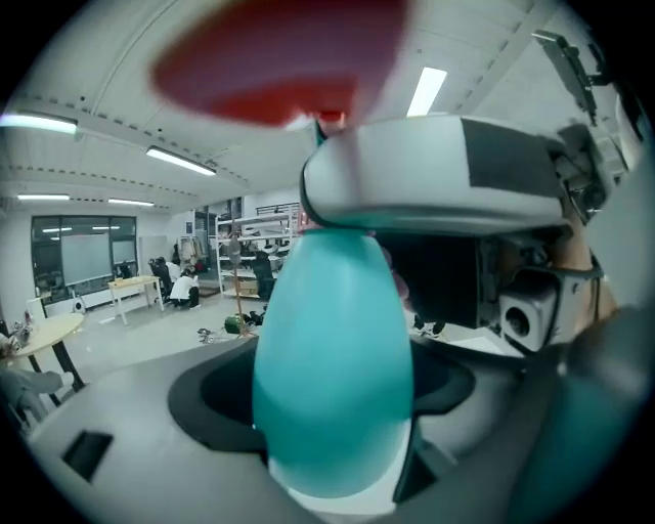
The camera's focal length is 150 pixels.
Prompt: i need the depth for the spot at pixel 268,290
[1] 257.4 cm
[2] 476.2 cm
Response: 1

